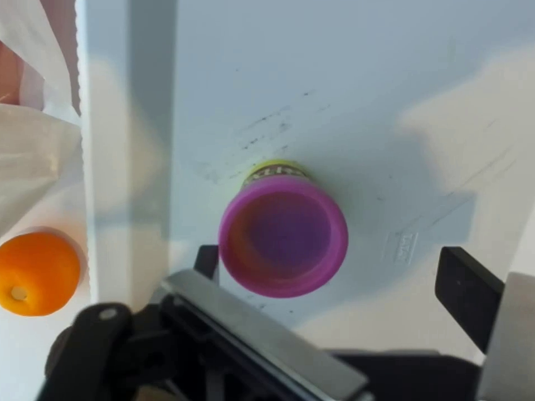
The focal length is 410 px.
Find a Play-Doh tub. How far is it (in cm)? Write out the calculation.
Position in the image: (282, 237)
Opposite edges: (238, 283), (323, 190)
Span in pixels = √((323 − 238)² + (283 − 190)²) = 126 px
Physical span ≈ 5.1 cm
Depth = focal length × physical span ÷ span in pixels = 410 × 5.1 ÷ 126 = 16.6 cm
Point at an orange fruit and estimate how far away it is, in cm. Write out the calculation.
Position in the image: (34, 273)
Opposite edges: (18, 235), (56, 311)
Span in pixels = √((56 − 18)² + (311 − 235)²) = 85 px
Physical span ≈ 7.7 cm
Depth = focal length × physical span ÷ span in pixels = 410 × 7.7 ÷ 85 = 37.1 cm
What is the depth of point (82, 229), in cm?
37.9
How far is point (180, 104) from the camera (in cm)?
19.4
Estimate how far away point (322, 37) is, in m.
0.181
